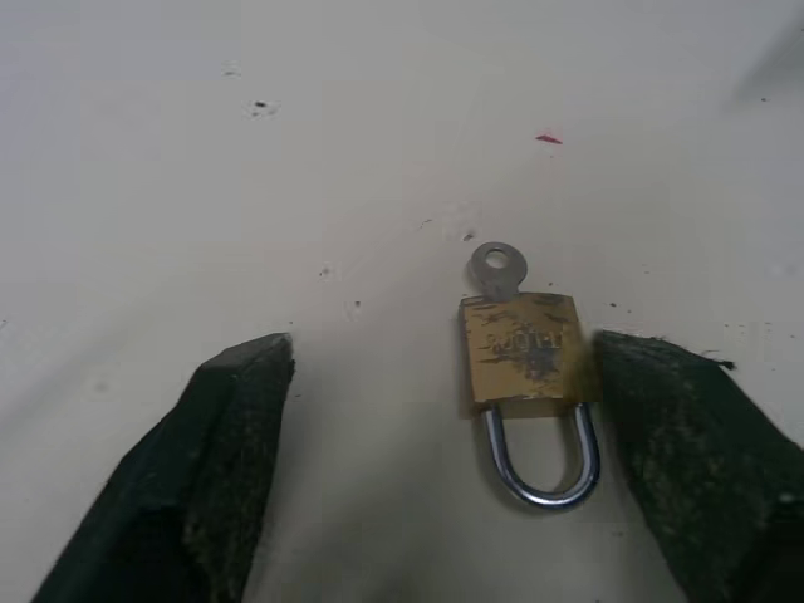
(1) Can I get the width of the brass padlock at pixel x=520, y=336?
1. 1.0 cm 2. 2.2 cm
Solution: 2. 2.2 cm
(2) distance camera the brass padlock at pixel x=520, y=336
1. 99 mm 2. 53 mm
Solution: 1. 99 mm
